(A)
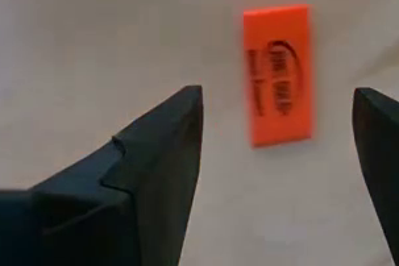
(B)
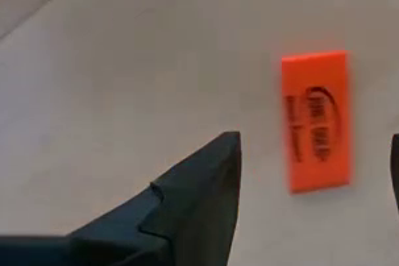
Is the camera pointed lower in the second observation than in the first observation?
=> no
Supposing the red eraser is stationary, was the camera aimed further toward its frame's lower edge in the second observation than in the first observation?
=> no
